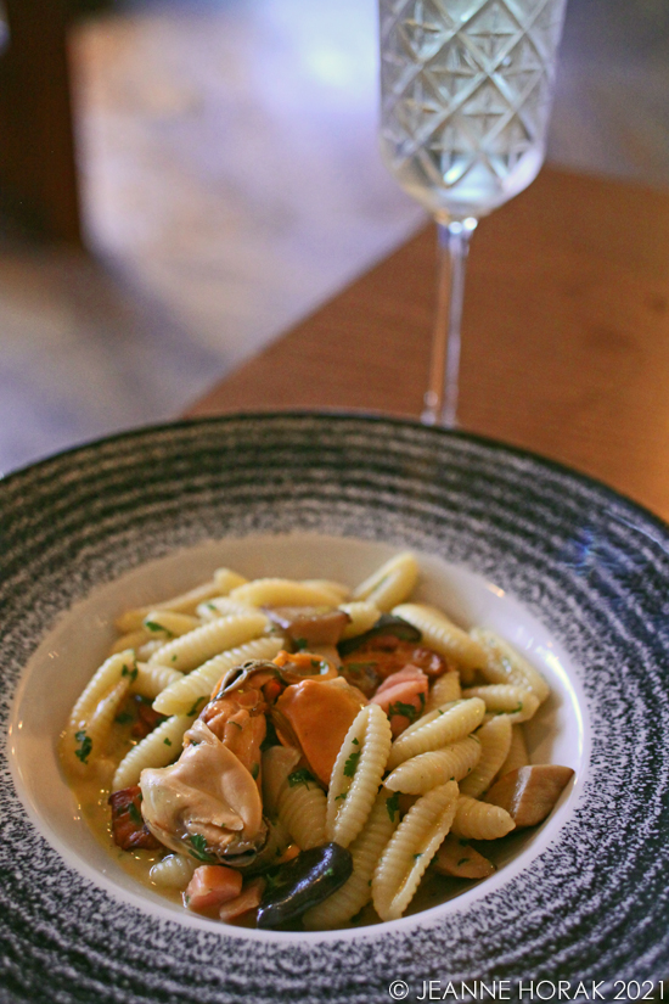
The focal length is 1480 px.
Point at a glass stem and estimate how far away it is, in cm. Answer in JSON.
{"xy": [448, 324], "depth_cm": 45.8}
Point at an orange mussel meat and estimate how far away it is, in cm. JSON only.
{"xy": [318, 721], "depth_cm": 33.2}
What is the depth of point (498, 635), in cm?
38.1
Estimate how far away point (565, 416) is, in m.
0.483
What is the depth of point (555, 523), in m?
0.394
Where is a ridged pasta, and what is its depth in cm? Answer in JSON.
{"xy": [412, 851], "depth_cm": 31.8}
